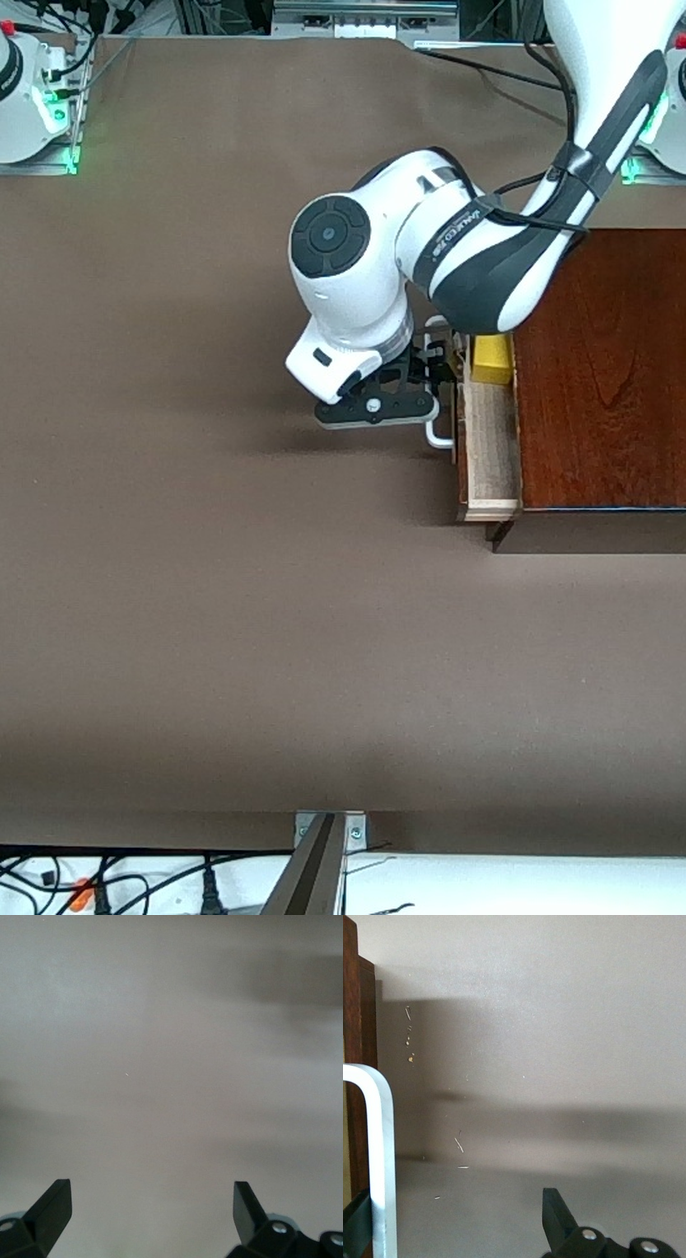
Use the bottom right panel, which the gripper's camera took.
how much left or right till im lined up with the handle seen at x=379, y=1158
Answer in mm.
Looks like 38mm left.
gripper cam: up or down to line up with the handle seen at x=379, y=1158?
Should be up.
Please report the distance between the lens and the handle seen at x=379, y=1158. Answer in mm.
The camera is 134mm from the handle seen at x=379, y=1158.
